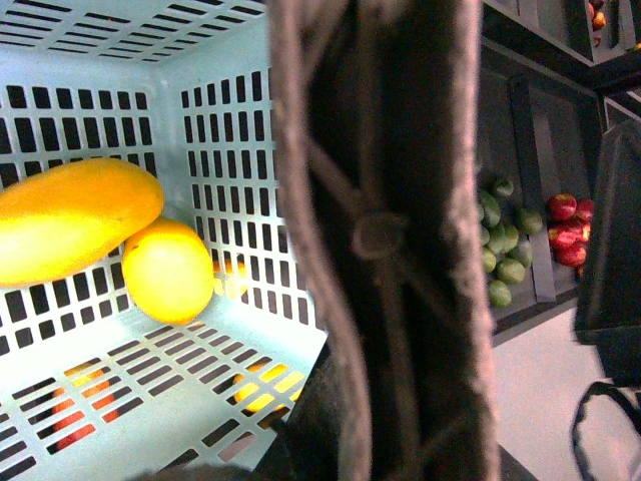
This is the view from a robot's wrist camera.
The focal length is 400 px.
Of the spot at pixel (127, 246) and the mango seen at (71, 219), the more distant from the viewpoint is the spot at pixel (127, 246).
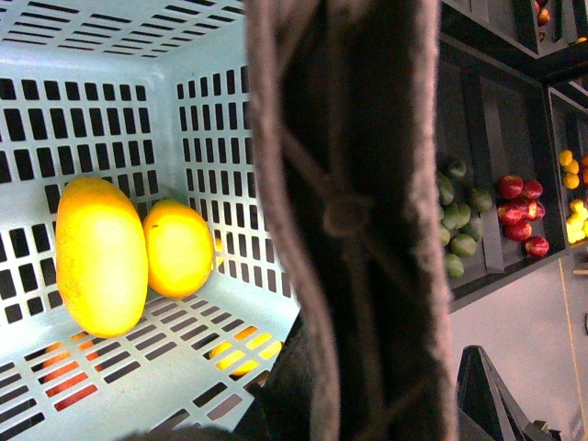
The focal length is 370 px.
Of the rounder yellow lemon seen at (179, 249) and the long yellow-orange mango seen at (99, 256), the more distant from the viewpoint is the rounder yellow lemon.
